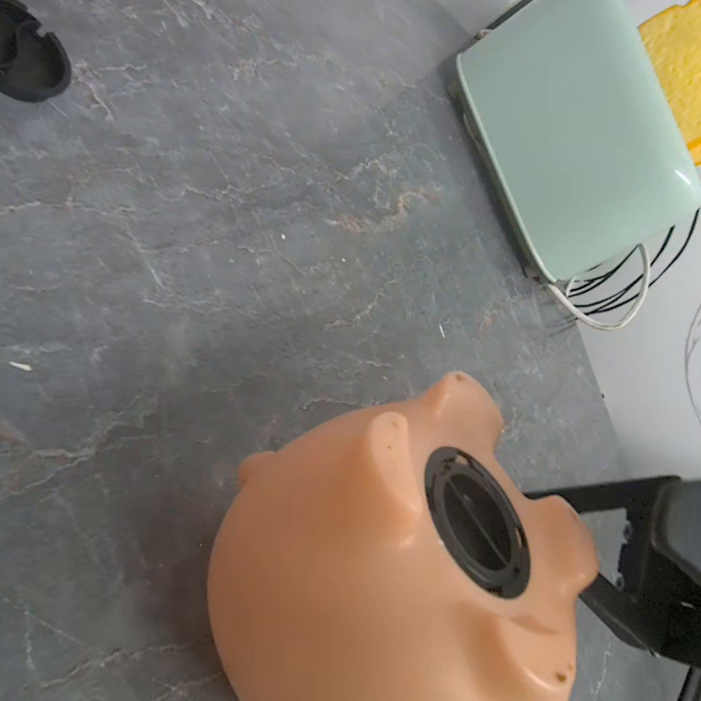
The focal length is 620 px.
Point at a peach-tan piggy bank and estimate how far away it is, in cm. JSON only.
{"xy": [394, 578], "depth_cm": 14.0}
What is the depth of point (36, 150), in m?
0.208
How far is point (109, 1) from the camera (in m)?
0.262
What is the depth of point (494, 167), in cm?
57.6
